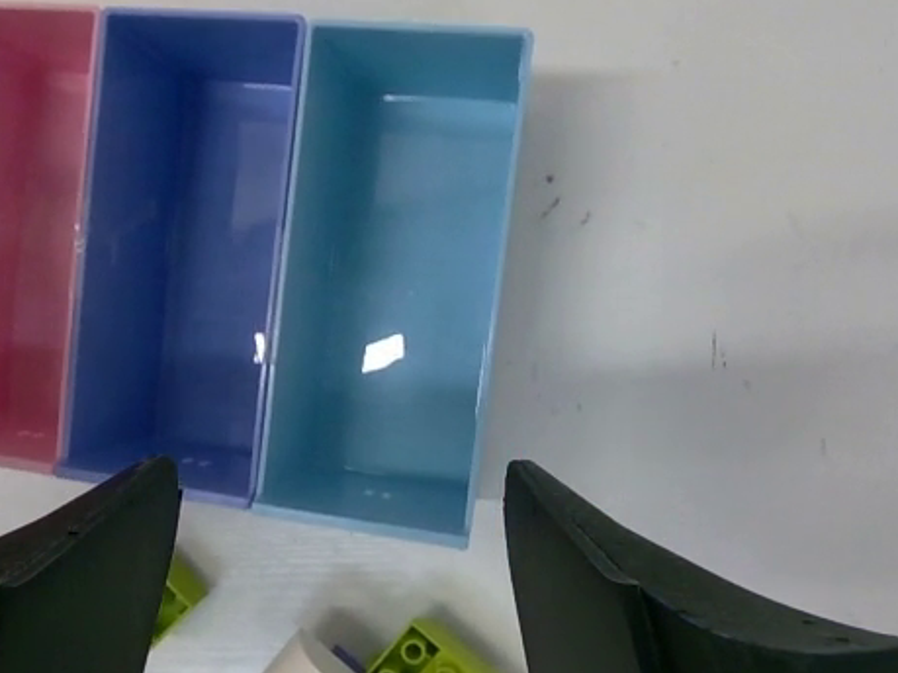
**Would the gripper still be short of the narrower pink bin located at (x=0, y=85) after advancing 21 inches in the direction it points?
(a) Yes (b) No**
(b)

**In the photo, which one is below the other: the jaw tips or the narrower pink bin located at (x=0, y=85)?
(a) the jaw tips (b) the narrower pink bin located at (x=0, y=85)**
(a)

